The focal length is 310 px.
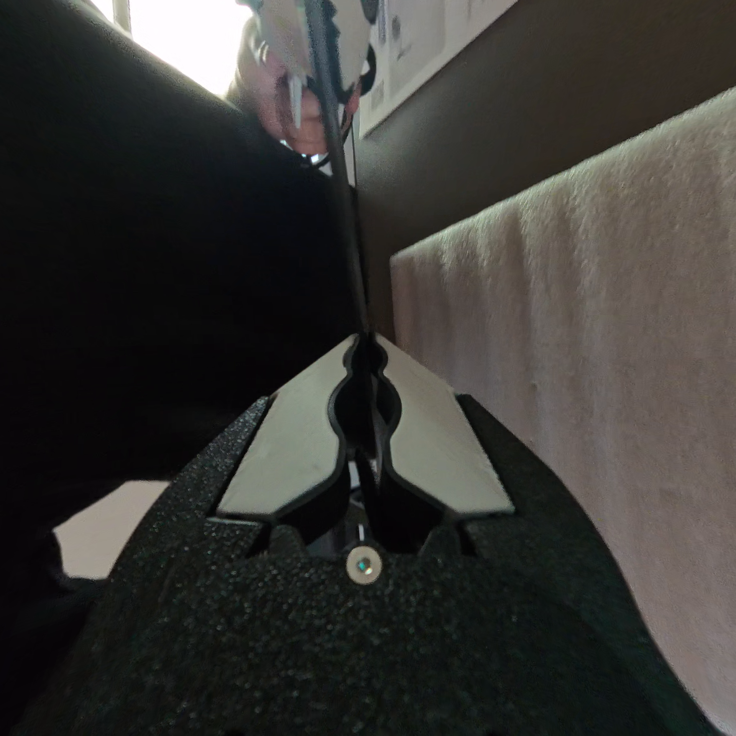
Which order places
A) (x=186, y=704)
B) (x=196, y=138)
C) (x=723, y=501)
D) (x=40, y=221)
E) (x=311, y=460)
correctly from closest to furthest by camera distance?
(x=186, y=704)
(x=311, y=460)
(x=723, y=501)
(x=40, y=221)
(x=196, y=138)

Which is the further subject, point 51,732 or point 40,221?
point 40,221

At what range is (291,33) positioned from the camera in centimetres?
16.1

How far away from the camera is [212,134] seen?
9.78 inches

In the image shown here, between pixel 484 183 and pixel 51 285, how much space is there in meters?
0.308

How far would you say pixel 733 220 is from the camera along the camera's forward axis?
0.474ft

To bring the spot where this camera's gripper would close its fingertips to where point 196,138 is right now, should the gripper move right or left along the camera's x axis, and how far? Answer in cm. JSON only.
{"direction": "left", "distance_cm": 13.3}

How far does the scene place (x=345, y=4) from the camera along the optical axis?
177mm

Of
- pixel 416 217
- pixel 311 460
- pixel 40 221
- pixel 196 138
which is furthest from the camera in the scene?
pixel 416 217

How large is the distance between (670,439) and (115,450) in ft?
1.170

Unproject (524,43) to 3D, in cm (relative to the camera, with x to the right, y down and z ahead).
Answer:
(10.8, -22.3, 21.2)

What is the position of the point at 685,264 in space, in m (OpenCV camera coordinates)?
(0.162, -0.053, 0.157)

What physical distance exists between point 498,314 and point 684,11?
0.557ft

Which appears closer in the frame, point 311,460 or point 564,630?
point 564,630

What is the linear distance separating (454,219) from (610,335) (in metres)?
0.152

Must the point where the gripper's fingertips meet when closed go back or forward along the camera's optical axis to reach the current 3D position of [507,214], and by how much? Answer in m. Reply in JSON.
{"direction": "forward", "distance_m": 0.074}

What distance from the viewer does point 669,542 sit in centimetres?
16.7

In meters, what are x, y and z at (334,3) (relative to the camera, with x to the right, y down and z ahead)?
(-0.019, -0.207, 0.175)

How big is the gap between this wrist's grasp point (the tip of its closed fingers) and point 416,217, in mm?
200

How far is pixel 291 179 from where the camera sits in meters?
0.292

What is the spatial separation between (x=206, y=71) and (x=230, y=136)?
2.223 m

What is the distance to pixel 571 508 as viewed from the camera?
64 millimetres

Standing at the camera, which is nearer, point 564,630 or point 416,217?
point 564,630

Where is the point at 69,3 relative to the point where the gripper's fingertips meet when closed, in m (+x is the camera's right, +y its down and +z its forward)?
(-0.195, -0.224, 0.050)

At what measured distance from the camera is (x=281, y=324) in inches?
10.91

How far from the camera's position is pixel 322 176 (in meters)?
0.325

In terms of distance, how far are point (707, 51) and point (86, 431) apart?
417 mm
